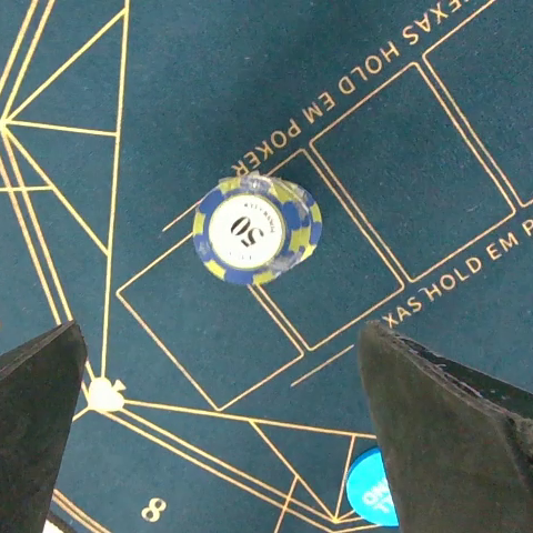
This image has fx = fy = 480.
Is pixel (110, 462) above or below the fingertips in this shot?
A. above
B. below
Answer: B.
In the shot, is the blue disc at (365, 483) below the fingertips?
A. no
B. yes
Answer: B.
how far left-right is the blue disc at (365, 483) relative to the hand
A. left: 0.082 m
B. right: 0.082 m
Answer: B.
